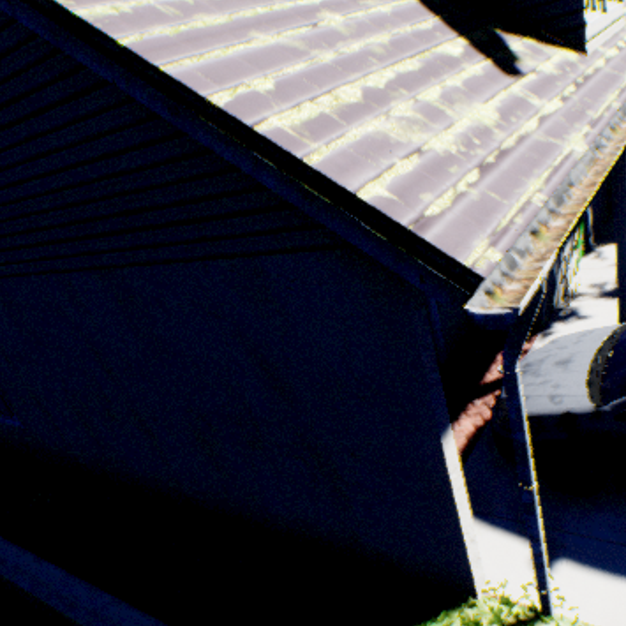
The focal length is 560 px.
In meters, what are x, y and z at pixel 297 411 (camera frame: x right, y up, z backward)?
(-0.15, -0.93, -5.11)

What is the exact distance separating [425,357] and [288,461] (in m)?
2.20

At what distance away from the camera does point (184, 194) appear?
14.9 ft

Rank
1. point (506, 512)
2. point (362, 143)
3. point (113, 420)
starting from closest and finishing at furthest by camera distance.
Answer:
point (362, 143), point (506, 512), point (113, 420)

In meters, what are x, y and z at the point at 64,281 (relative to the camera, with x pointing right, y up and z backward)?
(-2.74, 0.32, -6.26)

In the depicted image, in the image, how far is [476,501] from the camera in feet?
19.9

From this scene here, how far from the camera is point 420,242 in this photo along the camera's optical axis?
300 cm

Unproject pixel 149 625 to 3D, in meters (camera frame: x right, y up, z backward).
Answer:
(-1.48, -2.81, -4.79)

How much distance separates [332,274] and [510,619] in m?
3.44

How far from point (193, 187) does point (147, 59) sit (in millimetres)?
1129

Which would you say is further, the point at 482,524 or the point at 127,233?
the point at 482,524

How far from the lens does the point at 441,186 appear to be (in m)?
3.43

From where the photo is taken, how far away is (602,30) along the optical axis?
6794 millimetres

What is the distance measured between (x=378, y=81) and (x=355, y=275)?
1.40m

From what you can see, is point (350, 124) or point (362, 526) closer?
point (350, 124)

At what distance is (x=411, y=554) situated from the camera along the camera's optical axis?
5.20 metres

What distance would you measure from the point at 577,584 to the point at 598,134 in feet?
12.7

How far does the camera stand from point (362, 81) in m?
4.13

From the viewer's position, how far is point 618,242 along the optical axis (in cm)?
777

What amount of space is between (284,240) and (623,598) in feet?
13.6

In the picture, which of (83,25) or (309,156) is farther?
(83,25)

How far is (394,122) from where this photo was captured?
3.83 metres

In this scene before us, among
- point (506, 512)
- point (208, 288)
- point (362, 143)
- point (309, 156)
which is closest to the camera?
point (309, 156)
